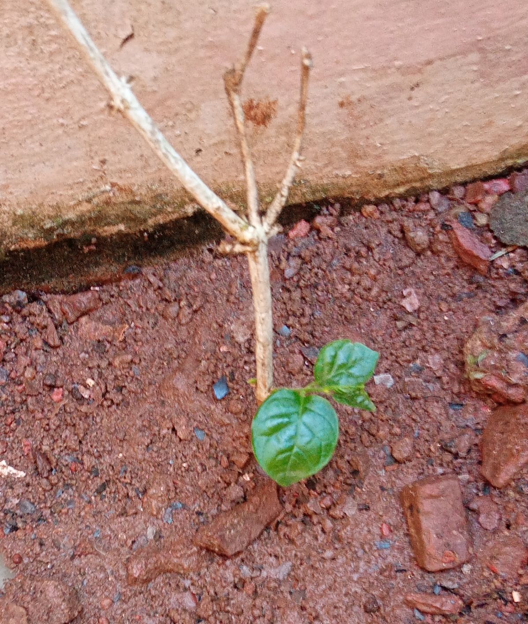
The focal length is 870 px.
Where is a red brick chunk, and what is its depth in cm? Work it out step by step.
Location: (436, 522)
Opposite edges: (428, 477), (445, 568)
Size in pixels = √((445 − 428)² + (568 − 477)²) = 93 px
Real size ≈ 5.0 cm
Distance = focal length × real size / size in pixels = 870 × 5.0 / 93 = 46.8 cm
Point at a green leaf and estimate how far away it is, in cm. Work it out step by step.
Location: (294, 435)
Opposite edges: (277, 482), (309, 395)
Size in pixels = √((309 − 277)² + (482 − 395)²) = 93 px
Real size ≈ 4.5 cm
Distance = focal length × real size / size in pixels = 870 × 4.5 / 93 = 42.1 cm
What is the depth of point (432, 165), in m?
0.536
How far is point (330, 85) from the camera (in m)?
0.482
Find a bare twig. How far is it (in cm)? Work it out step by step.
Location: (239, 114)
Opposite edges: (254, 225), (259, 8)
Size in pixels = √((259 − 254)² + (225 − 8)²) = 217 px
Real size ≈ 10.0 cm
Distance = focal length × real size / size in pixels = 870 × 10.0 / 217 = 40.1 cm
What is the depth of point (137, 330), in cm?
53.3
